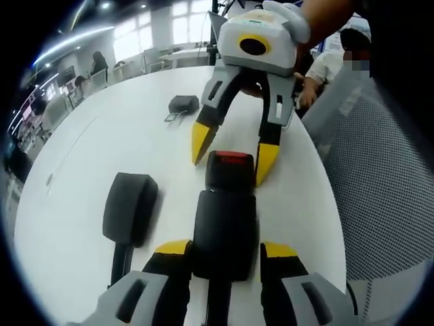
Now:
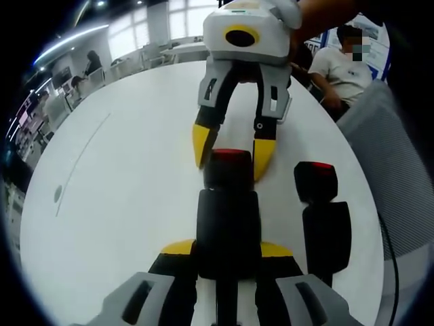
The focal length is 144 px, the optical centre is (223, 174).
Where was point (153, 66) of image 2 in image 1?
[153, 70]
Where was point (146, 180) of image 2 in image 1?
[100, 167]
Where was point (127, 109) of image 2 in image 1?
[108, 112]
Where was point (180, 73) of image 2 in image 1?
[161, 79]
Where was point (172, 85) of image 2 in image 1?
[148, 91]
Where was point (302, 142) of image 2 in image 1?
[239, 135]
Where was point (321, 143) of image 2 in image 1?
hidden
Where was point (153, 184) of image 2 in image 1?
[103, 170]
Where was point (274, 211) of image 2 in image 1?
[177, 197]
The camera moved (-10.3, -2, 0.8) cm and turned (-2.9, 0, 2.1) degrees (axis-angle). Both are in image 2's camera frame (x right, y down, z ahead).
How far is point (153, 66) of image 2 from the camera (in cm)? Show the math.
Same point in image 1: (153, 70)
Lens distortion: too large to triangulate
Depth by eye ≈ 175.4 cm
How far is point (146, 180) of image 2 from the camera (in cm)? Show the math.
Same point in image 1: (100, 167)
Lens distortion: too large to triangulate
Depth by eye ≈ 16.1 cm
